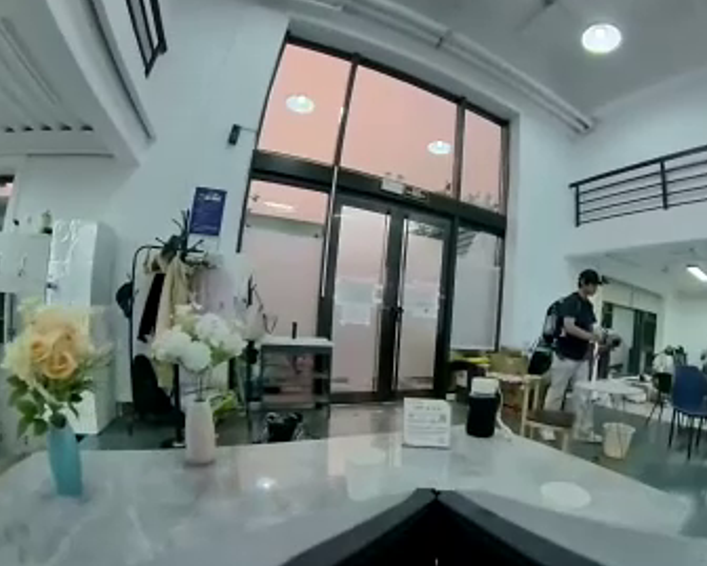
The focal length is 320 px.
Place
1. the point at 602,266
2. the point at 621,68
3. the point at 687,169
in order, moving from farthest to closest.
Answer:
1. the point at 602,266
2. the point at 621,68
3. the point at 687,169

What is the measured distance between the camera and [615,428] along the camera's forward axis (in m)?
1.840

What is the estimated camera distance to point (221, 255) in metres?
2.939

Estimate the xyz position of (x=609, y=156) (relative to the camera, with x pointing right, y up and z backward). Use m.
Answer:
(3.969, 2.255, -4.019)

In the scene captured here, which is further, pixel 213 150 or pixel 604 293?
pixel 604 293

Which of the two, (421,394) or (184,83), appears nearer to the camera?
(184,83)

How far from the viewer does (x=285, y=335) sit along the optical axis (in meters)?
3.430

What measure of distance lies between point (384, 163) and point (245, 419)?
3297 millimetres

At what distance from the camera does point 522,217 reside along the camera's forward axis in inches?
166.47

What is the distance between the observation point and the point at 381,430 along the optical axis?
2.802 m

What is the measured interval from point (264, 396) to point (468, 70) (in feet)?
16.651

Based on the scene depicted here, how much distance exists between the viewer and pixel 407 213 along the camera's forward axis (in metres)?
4.022

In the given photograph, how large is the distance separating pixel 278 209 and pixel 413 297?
1879 mm

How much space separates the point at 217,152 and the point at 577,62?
16.718 ft

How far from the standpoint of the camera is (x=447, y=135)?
4381 mm

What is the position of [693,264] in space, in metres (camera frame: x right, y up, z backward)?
(5.159, 0.531, -3.214)

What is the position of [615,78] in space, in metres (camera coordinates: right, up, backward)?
(3.803, 3.456, -3.570)

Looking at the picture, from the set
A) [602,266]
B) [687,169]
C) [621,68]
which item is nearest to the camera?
[687,169]

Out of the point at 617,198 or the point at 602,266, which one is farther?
the point at 602,266

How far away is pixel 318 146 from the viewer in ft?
12.299

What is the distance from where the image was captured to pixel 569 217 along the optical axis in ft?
14.950

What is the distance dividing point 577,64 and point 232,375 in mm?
6308

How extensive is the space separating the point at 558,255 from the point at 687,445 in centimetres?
336.2
